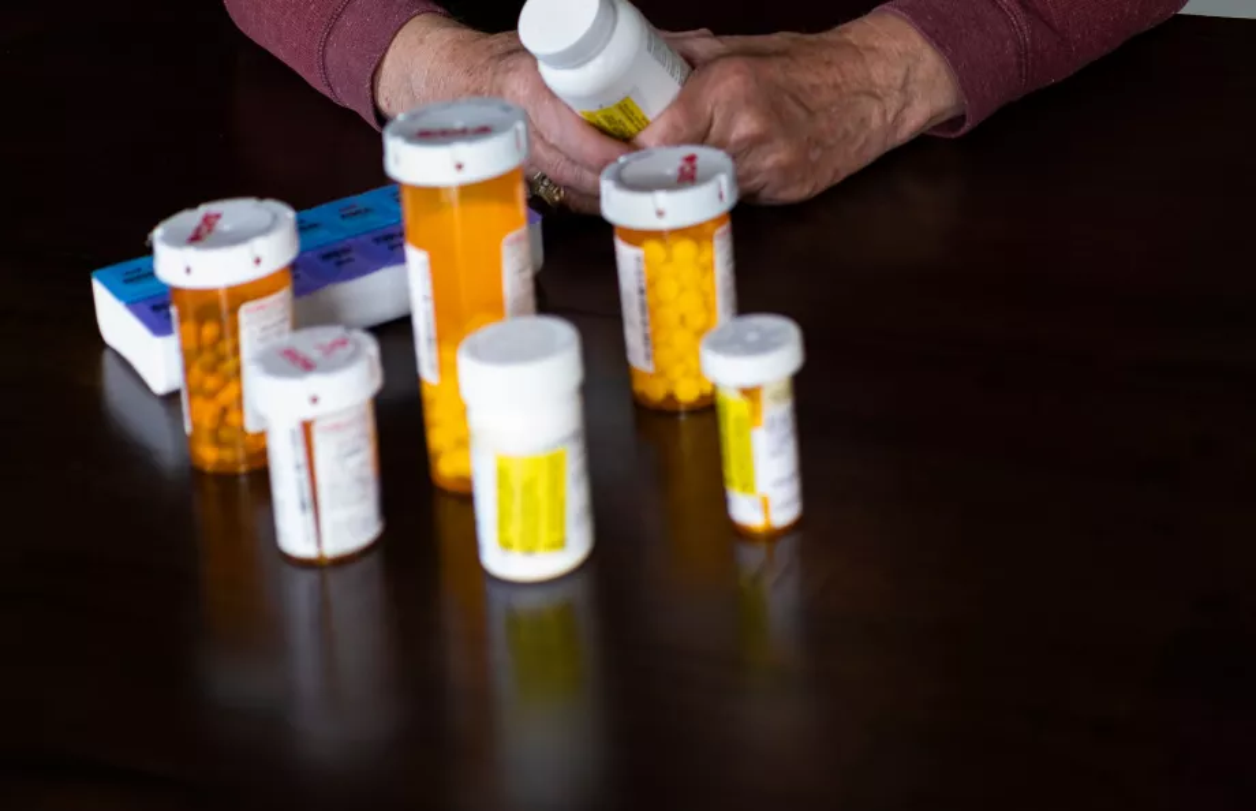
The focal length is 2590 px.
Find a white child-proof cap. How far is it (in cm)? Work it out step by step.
Pixel: (224, 243)
Endpoints: (153, 257), (295, 230)
Apparent size = √((295 - 153)² + (257 - 230)²) = 145 px
True size ≈ 4.5 cm
Distance = focal length · true size / apparent size = 2590 · 4.5 / 145 = 80.4 cm
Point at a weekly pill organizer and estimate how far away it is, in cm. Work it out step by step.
Pixel: (321, 284)
Endpoints: (100, 333), (538, 215)
Apparent size = √((538 - 100)² + (333 - 215)²) = 454 px
True size ≈ 16.0 cm
Distance = focal length · true size / apparent size = 2590 · 16.0 / 454 = 91.3 cm
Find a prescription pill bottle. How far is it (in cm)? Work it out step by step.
Pixel: (460, 249)
Endpoints: (449, 489), (468, 98)
Apparent size = √((468 - 449)² + (489 - 98)²) = 391 px
True size ≈ 12.1 cm
Distance = focal length · true size / apparent size = 2590 · 12.1 / 391 = 80.2 cm
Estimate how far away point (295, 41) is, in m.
1.169
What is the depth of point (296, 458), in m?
0.763
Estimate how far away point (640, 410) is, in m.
0.865
